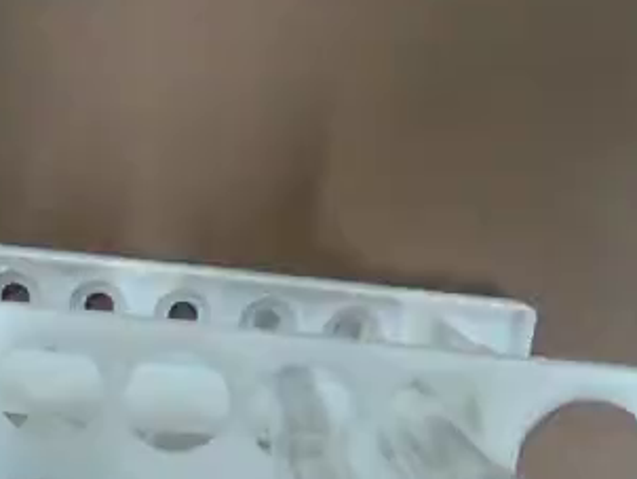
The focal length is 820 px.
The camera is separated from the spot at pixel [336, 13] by 26.4 centimeters.
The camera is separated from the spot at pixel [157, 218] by 26.2 centimeters.
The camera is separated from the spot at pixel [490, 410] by 18.3 centimeters.
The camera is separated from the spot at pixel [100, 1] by 25.3 centimeters.
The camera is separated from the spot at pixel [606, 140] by 28.2 centimeters.
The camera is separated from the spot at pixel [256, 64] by 26.2 centimeters.
